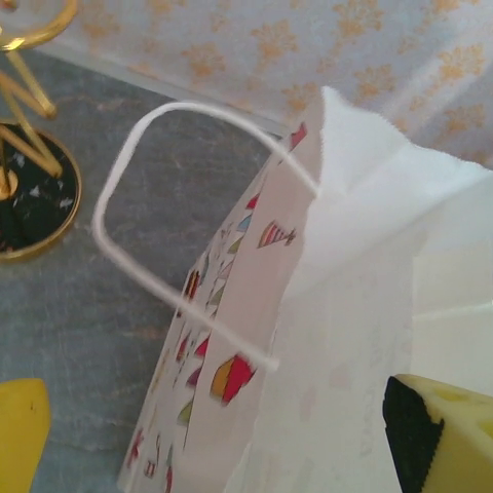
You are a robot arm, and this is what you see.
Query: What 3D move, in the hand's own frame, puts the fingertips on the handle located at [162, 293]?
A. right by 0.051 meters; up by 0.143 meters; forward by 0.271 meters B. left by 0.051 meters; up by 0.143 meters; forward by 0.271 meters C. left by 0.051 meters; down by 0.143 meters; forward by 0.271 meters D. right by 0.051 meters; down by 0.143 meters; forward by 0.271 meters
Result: C
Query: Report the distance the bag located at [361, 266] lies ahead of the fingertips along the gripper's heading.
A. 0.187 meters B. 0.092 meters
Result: A
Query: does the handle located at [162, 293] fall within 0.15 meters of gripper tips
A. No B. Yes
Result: A
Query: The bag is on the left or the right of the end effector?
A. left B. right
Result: B
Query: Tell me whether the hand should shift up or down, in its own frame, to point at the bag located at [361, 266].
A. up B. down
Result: B
